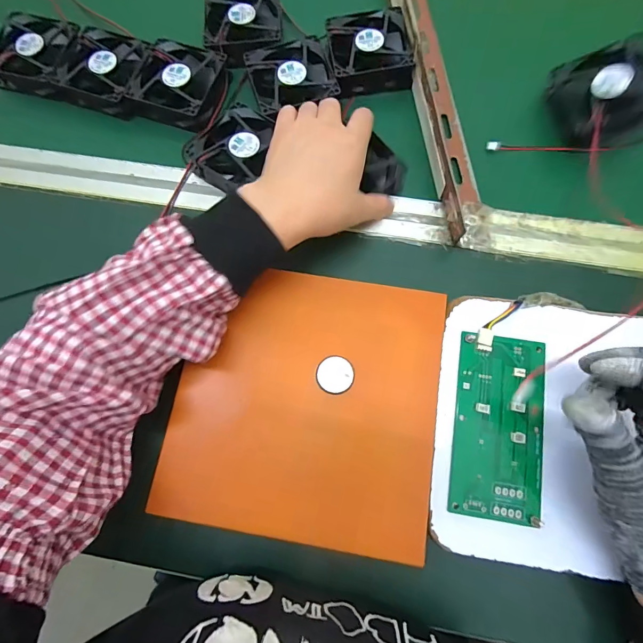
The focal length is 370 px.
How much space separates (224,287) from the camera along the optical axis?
244 mm

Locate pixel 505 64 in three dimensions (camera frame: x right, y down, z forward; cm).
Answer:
(23.2, -32.5, 47.3)

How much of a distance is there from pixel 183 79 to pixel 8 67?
0.19 m

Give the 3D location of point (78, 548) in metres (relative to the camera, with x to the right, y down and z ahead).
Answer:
(-0.139, 0.130, 0.215)

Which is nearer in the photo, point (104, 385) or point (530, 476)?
point (104, 385)

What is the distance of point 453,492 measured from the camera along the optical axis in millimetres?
275

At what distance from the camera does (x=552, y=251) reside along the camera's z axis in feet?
1.10

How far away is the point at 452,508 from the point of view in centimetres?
27.2

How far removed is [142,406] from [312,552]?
0.17 metres

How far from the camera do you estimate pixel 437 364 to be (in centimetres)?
29.7

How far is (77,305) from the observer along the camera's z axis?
0.22 meters

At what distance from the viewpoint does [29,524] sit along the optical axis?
18.0 centimetres

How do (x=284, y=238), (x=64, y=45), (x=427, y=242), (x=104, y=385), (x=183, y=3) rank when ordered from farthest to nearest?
(x=183, y=3) > (x=64, y=45) > (x=427, y=242) > (x=284, y=238) > (x=104, y=385)

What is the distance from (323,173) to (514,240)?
0.19 m

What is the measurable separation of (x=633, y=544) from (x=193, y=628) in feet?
0.83

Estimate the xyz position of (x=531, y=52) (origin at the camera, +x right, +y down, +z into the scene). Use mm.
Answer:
(257, -330, 459)

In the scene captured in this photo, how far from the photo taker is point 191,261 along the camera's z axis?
24.1cm

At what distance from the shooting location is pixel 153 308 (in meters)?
0.23

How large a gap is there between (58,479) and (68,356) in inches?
2.61

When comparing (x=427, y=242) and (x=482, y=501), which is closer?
(x=482, y=501)

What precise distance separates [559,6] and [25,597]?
69.4 centimetres

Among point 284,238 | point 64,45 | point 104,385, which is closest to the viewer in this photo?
point 104,385

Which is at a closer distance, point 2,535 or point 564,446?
point 2,535
